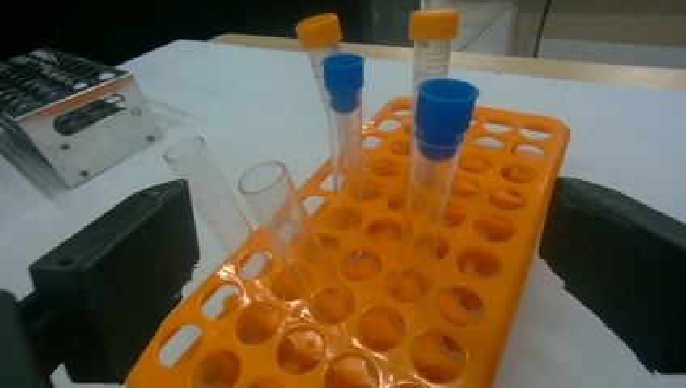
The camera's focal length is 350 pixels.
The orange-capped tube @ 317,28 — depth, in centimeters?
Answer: The depth is 16.3 centimeters.
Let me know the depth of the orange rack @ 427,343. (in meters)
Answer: Its depth is about 0.127 meters.
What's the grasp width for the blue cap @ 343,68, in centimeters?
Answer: roughly 1.4 centimeters
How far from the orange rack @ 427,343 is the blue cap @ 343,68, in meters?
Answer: Close to 0.105 meters.
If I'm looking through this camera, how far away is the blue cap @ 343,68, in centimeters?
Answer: The blue cap @ 343,68 sits about 13.0 centimeters away.
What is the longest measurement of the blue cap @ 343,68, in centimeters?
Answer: I'd guess 2.2 centimeters.
